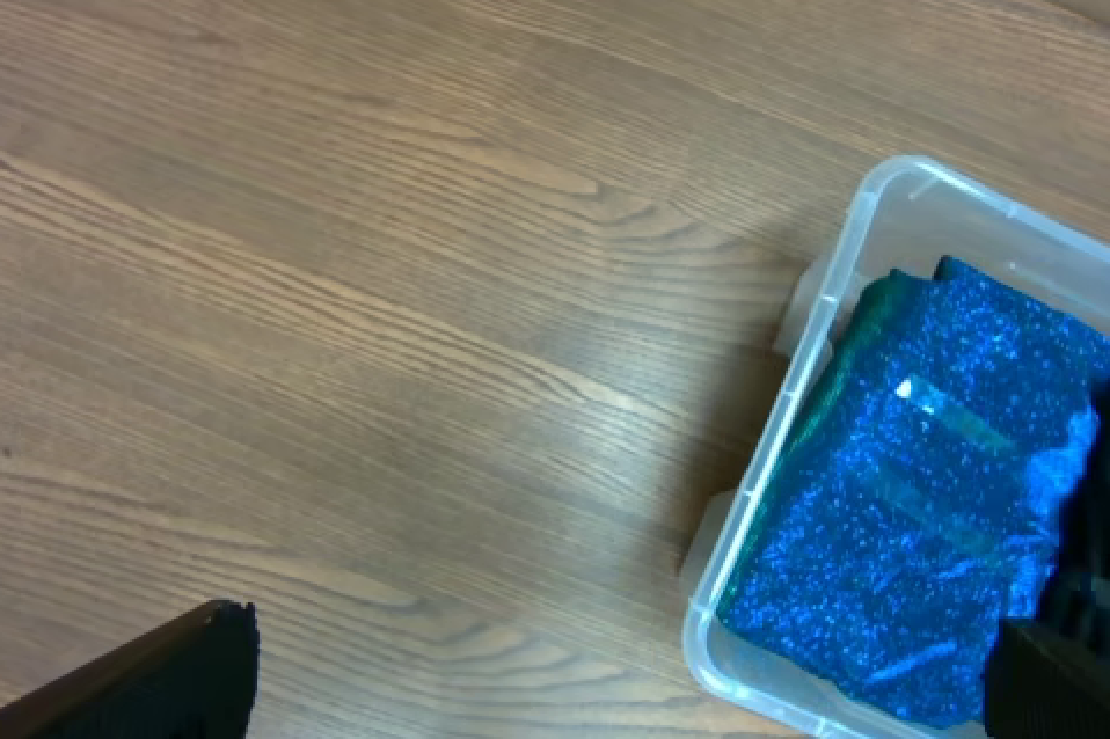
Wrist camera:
(1) If you cut the photo in half but wanted to keep the part of the container at (925, 216), which half would you keep, left or right?
A: left B: right
Solution: B: right
(2) Is the blue garment at (900, 550) lost if only the right half of the frame is kept?
A: no B: yes
Solution: A: no
